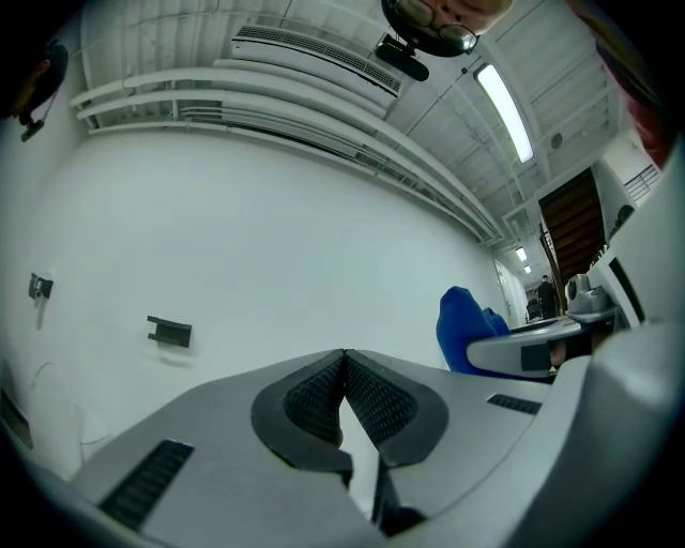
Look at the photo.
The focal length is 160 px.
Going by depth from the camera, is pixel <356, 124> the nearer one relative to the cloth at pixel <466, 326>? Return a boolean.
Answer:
false
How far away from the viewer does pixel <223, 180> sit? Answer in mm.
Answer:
Maybe 866 mm.
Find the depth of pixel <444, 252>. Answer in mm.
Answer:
1792 mm.
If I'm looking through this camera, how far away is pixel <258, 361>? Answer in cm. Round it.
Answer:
64 cm or so.
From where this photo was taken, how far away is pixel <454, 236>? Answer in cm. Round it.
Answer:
Its depth is about 214 cm.
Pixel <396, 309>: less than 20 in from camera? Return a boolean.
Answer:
false
